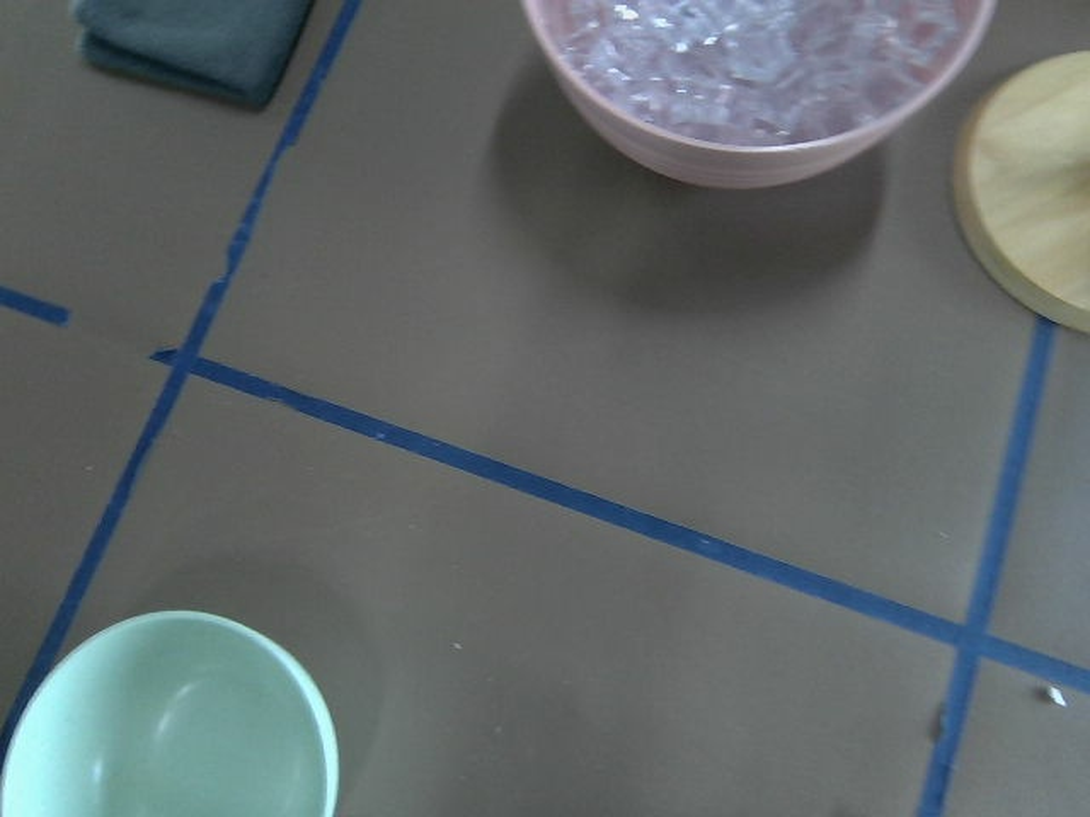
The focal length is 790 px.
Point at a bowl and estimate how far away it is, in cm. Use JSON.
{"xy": [176, 715], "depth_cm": 36.7}
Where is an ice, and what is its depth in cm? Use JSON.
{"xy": [733, 72], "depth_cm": 36.1}
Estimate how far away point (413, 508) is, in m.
0.382
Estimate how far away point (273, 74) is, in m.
0.436
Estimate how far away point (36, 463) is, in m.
0.400
